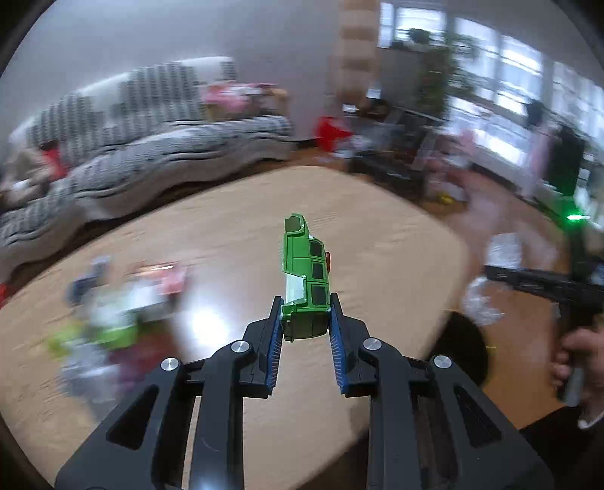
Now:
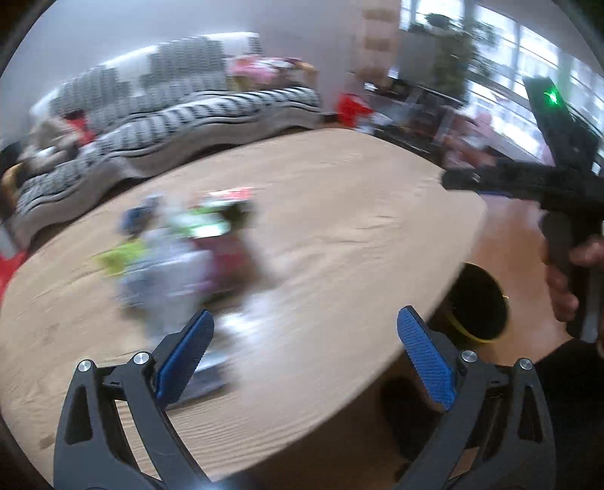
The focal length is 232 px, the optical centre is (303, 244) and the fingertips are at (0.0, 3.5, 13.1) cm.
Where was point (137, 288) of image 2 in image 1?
[71, 385]
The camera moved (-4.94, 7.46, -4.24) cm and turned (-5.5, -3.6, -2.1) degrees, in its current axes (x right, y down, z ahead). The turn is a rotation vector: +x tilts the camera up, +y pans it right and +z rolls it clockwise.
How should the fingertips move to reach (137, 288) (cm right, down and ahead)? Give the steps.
Same point in image 1: (71, 385)
Lens distortion: too large to triangulate
Estimated depth ~ 17.2 cm
Right of the camera ~ -15.3 cm
Down from the camera ~ 4.1 cm
From the fingertips = (right, down, depth) - fingertips = (-15.3, 4.1, 17.2) - (0.0, 3.5, 13.1) = (-15.3, 0.6, 4.1) cm
If I closed now, would that point be between the fingertips? no
